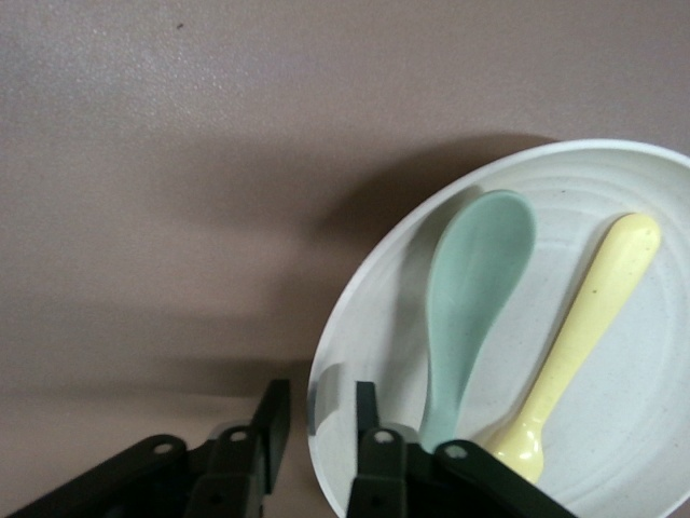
does the spot at column 406, row 423 sit further than 400 millimeters away from the lens
[A] Yes
[B] No
Answer: [B] No
Camera distance of the spot at column 443, row 53?
[A] 40 millimeters
[B] 62 millimeters
[C] 147 millimeters
[D] 96 millimeters
Answer: [C] 147 millimeters
Depth of the spot at column 505, row 370 from the viewer?
[A] 189 millimeters
[B] 268 millimeters
Answer: [A] 189 millimeters
What depth would a depth sensor at the camera report for the spot at column 274, row 288?
[A] 48 millimeters
[B] 163 millimeters
[C] 89 millimeters
Answer: [B] 163 millimeters
In terms of distance from the camera, does the spot at column 25, row 283 exceed the spot at column 589, row 471?
[A] Yes
[B] No
Answer: [B] No
What is the true 3D distance from the spot at column 107, row 373 to the spot at column 25, row 283?
[A] 28 millimeters
[B] 44 millimeters
[C] 18 millimeters
[D] 69 millimeters
Answer: [B] 44 millimeters
